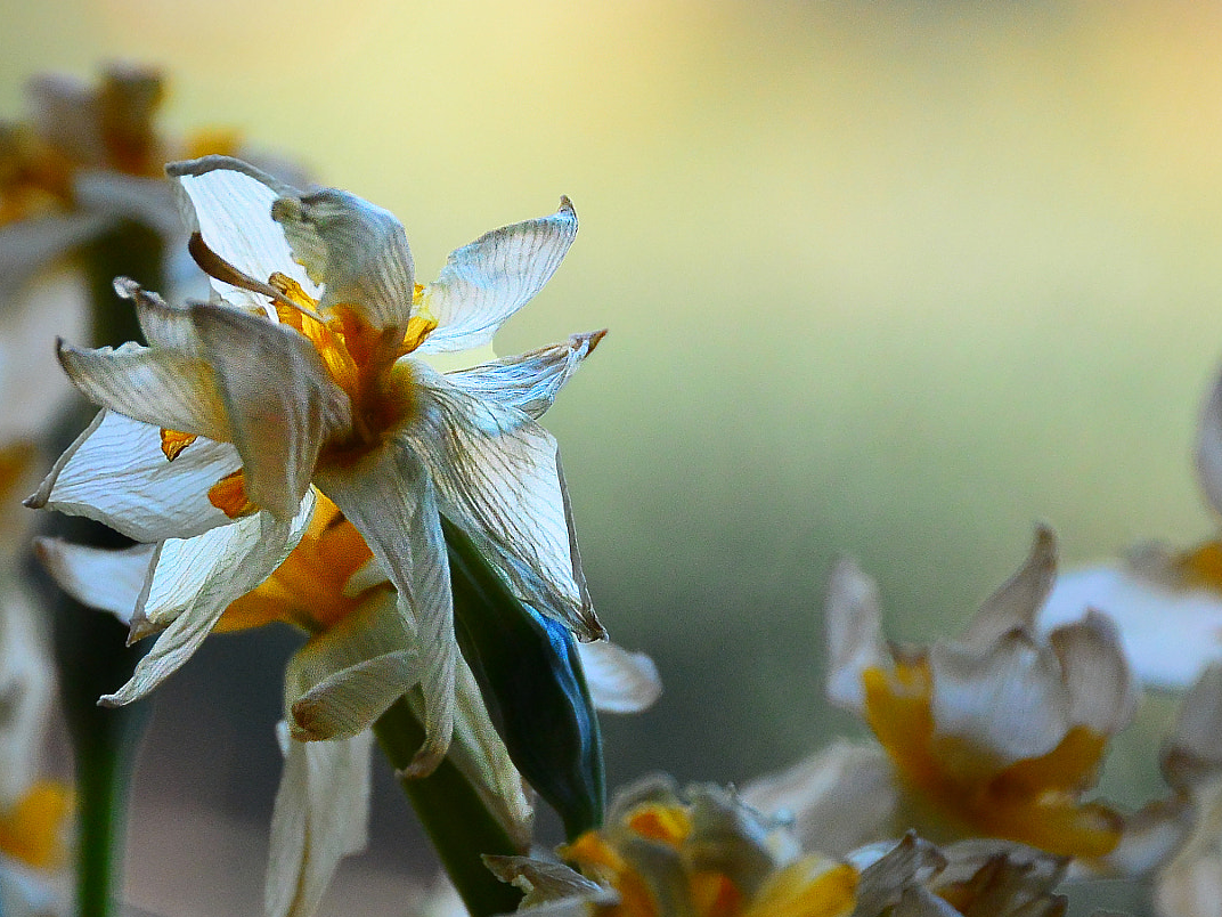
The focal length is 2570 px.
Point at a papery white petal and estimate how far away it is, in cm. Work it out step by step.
Pixel: (138, 483)
Edges: (47, 472), (238, 470)
Size in pixels = sqrt((238 - 47)^2 + (472 - 470)^2) = 191 px
Physical size ≈ 1.6 cm
Depth = focal length * physical size / size in pixels = 2570 * 1.6 / 191 = 21.5 cm
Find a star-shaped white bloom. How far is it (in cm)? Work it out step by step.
Pixel: (327, 419)
Edges: (75, 381), (556, 447)
Size in pixels = sqrt((556 - 75)^2 + (447 - 381)^2) = 486 px
Physical size ≈ 4.2 cm
Depth = focal length * physical size / size in pixels = 2570 * 4.2 / 486 = 22.2 cm
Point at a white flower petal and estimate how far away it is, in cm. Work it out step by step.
Pixel: (512, 508)
Edges: (425, 374), (595, 639)
Size in pixels = sqrt((595 - 425)^2 + (639 - 374)^2) = 315 px
Physical size ≈ 2.7 cm
Depth = focal length * physical size / size in pixels = 2570 * 2.7 / 315 = 22.0 cm
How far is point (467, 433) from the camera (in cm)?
22.1
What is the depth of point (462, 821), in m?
0.242
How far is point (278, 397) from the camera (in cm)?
21.0
